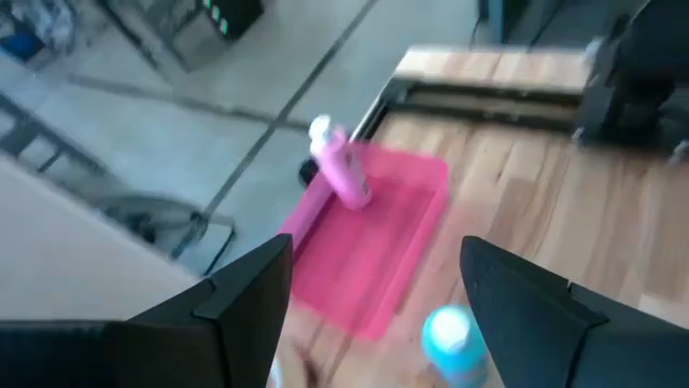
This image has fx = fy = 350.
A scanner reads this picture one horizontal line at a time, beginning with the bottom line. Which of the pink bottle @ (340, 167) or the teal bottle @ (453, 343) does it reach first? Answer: The teal bottle.
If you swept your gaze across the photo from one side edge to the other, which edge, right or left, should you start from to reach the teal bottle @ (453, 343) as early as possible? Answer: Right.
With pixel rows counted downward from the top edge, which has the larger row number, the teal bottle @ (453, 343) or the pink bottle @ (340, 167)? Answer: The teal bottle.
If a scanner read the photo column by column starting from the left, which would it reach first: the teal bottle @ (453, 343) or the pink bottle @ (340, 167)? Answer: The pink bottle.
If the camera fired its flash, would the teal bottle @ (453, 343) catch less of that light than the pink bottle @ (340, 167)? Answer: No.
